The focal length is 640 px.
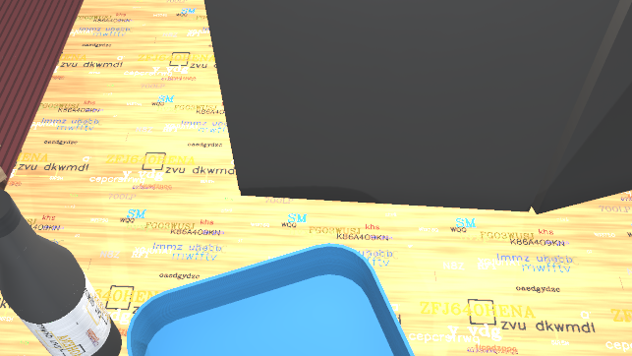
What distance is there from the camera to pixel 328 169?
0.66 metres

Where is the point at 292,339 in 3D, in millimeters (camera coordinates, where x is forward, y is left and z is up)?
(599, 22, -152)

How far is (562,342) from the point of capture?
59.9 cm

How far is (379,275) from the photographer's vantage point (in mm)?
644

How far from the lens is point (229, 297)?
61.4cm

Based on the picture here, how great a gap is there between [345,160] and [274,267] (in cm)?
13.1

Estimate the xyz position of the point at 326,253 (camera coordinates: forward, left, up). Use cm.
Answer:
(61.0, -1.0, -7.1)

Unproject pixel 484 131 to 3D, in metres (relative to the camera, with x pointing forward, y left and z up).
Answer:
(0.598, -0.154, 0.043)

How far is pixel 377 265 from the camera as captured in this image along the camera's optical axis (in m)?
0.65

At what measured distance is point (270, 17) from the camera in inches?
20.21

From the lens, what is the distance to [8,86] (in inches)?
80.49

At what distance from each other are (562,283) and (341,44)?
32.3 cm

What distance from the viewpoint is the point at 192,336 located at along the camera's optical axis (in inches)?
23.70

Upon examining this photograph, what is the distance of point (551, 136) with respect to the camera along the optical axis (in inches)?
23.46
